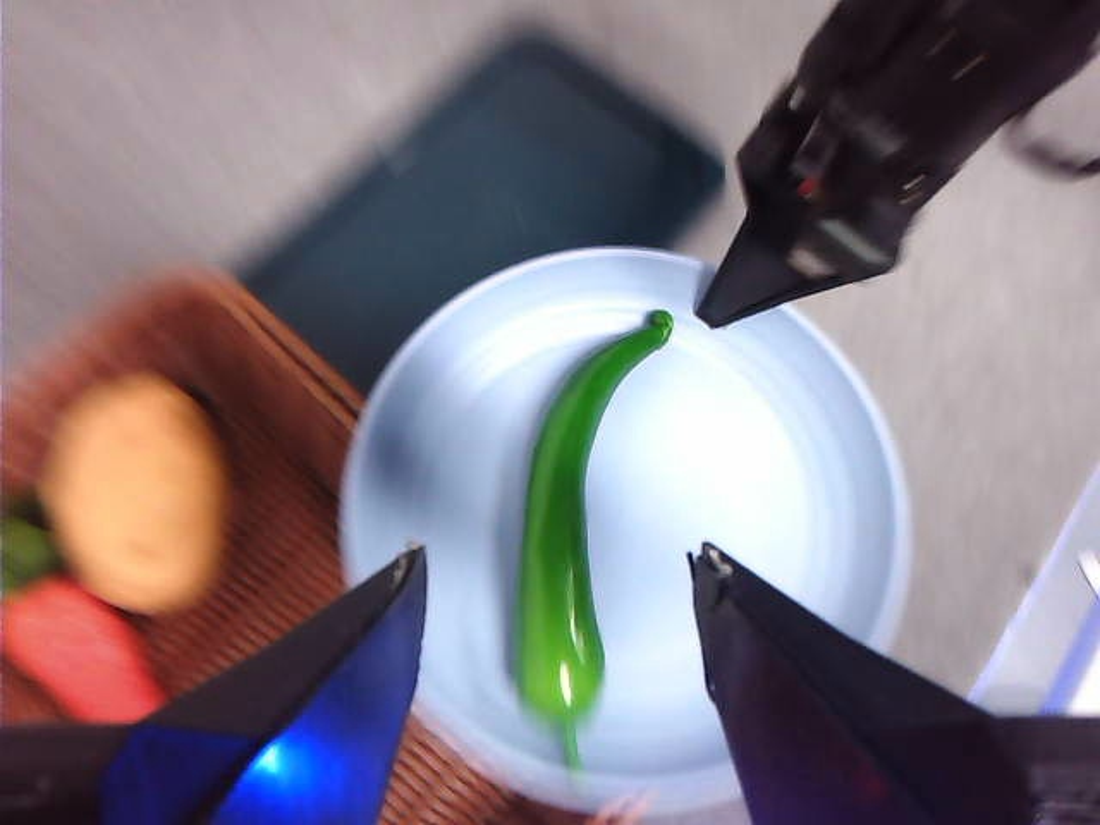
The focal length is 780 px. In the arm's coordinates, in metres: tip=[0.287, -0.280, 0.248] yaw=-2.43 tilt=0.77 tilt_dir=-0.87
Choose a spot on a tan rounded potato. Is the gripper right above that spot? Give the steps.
Tan rounded potato: pixel (134, 485)
Where the gripper would land: (560, 685)
Gap right in the image ≈ -0.163 m
Gap up in the image ≈ 0.069 m
Image right, in the arm's axes = (cos(yaw), sin(yaw)) = (cos(-2.43), sin(-2.43)) = (-0.757, -0.653)
Image up, in the arm's axes = (-sin(yaw), cos(yaw)) = (0.653, -0.757)
Move = gap right · image right + gap up · image up = -0.163 · (-0.757, -0.653) + 0.069 · (0.653, -0.757) = (0.168, 0.054) m
Target = tip + move = (0.287, -0.280) + (0.168, 0.054) = (0.455, -0.226) m
Distance to move = √(0.168² + 0.054²) = 0.176 m
Lined up (within 0.02 m)? 0.176 ≥ 0.02, so no
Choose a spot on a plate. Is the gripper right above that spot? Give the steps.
Plate: pixel (746, 442)
Where the gripper would land: (560, 685)
Gap right in the image ≈ 0.084 m
Gap up in the image ≈ 0.099 m
Image right, in the arm's axes = (cos(yaw), sin(yaw)) = (cos(-2.43), sin(-2.43)) = (-0.757, -0.653)
Image up, in the arm's axes = (-sin(yaw), cos(yaw)) = (0.653, -0.757)
Move = gap right · image right + gap up · image up = 0.084 · (-0.757, -0.653) + 0.099 · (0.653, -0.757) = (0.001, -0.130) m
Target = tip + move = (0.287, -0.280) + (0.001, -0.130) = (0.288, -0.410) m
Distance to move = √(0.001² + (-0.130)²) = 0.130 m
Lined up (within 0.02 m)? 0.130 ≥ 0.02, so no
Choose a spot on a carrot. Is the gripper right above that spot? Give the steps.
Carrot: pixel (66, 640)
Where the gripper would land: (560, 685)
Gap right in the image ≈ -0.192 m
Gap up in the image ≈ 0.015 m
Image right, in the arm's axes = (cos(yaw), sin(yaw)) = (cos(-2.43), sin(-2.43)) = (-0.757, -0.653)
Image up, in the arm's axes = (-sin(yaw), cos(yaw)) = (0.653, -0.757)
Move = gap right · image right + gap up · image up = -0.192 · (-0.757, -0.653) + 0.015 · (0.653, -0.757) = (0.155, 0.114) m
Target = tip + move = (0.287, -0.280) + (0.155, 0.114) = (0.442, -0.166) m
Distance to move = √(0.155² + 0.114²) = 0.192 m
Lined up (within 0.02 m)? 0.192 ≥ 0.02, so no
